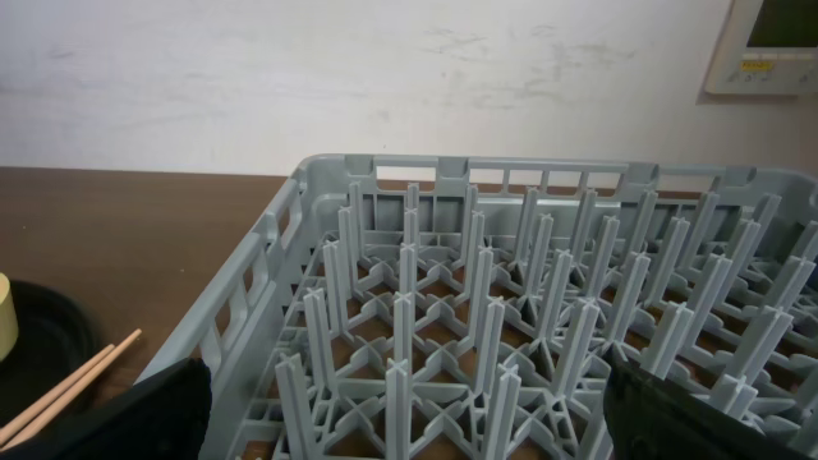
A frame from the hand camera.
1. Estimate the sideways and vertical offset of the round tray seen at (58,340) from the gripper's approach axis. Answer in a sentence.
Go 0.274 m to the left and 0.143 m down.
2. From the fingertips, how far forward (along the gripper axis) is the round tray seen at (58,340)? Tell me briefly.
0.184 m along the approach axis.
